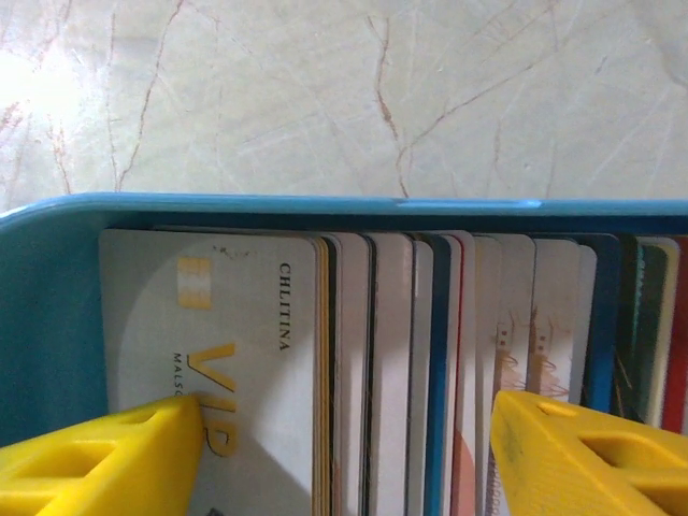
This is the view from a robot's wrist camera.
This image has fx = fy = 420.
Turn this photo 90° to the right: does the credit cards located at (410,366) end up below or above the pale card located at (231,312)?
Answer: below
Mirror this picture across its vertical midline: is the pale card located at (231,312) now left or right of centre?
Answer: right
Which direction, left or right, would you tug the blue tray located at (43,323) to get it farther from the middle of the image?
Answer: left
